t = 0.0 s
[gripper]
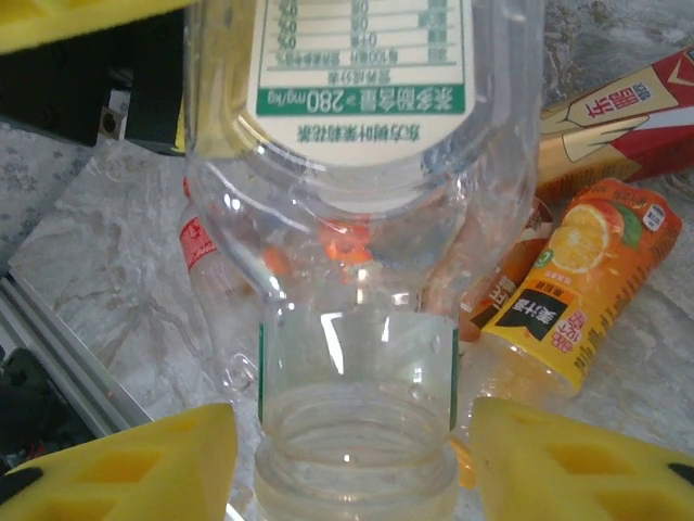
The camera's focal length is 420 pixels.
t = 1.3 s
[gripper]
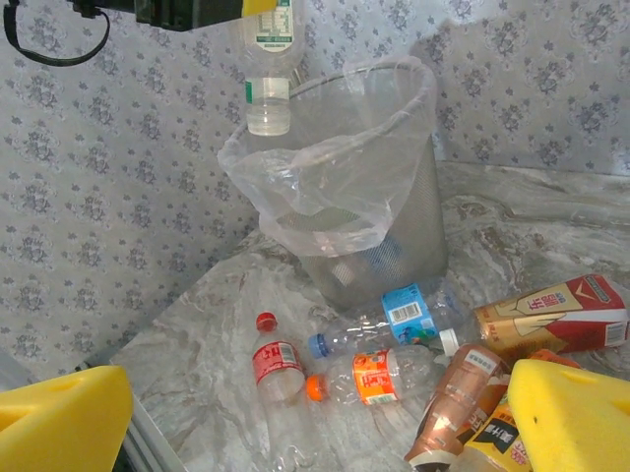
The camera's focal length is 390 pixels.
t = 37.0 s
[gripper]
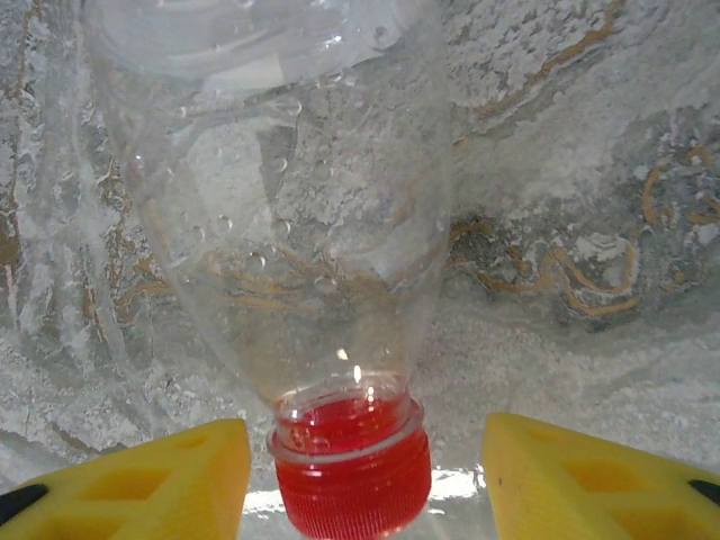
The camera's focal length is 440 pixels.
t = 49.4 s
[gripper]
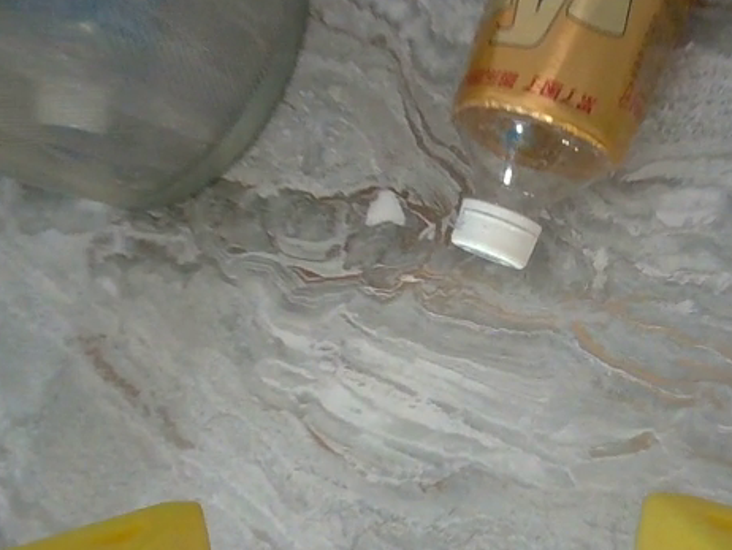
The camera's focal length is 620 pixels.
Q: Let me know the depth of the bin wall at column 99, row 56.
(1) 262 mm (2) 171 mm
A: 1
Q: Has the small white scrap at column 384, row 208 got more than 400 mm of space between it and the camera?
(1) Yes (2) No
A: 2
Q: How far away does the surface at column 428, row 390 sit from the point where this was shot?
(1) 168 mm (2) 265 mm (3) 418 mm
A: 2
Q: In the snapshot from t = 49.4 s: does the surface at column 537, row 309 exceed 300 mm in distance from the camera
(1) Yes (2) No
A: 2
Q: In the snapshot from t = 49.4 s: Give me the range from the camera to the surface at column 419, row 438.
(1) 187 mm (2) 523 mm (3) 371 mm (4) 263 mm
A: 4
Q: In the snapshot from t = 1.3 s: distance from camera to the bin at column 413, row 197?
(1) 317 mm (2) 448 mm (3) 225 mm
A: 2
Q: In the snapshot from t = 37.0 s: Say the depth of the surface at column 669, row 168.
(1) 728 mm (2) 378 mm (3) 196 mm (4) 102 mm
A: 4
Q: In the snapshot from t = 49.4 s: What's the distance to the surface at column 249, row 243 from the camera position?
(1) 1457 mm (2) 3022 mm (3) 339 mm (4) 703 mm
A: 3
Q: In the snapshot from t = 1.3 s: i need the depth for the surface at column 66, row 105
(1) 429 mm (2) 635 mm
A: 2
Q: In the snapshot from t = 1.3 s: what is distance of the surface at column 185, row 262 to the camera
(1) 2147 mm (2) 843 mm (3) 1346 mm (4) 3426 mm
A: 2
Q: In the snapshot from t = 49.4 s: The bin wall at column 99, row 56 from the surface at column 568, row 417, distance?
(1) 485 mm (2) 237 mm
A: 2
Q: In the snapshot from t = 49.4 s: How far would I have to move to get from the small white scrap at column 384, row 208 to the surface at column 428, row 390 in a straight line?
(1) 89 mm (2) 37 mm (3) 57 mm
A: 1
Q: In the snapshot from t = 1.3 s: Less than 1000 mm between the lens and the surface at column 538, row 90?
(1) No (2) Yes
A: 2
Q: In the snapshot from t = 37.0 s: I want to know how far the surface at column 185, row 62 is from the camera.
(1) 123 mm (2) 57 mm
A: 1
